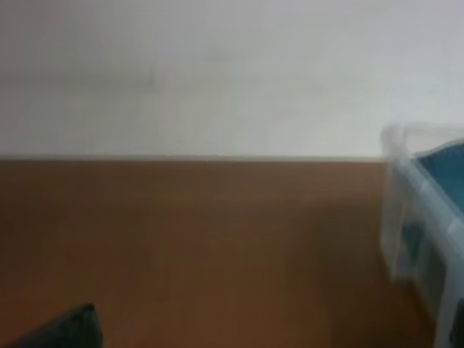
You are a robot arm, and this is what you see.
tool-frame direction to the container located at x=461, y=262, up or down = down
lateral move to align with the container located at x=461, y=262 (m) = right: 0.105
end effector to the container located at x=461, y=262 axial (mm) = 98
